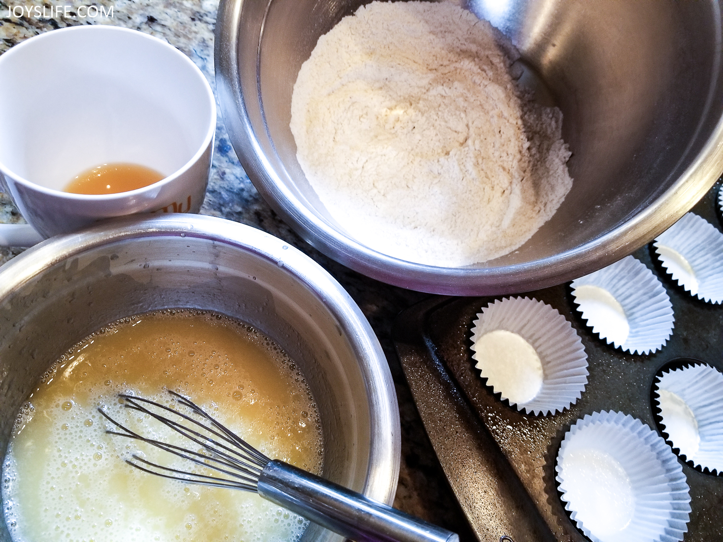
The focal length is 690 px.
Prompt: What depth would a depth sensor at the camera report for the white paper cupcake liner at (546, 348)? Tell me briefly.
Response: Roughly 0.407m from the viewpoint.

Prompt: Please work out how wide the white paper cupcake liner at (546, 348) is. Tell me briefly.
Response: Around 0.074m, I'd say.

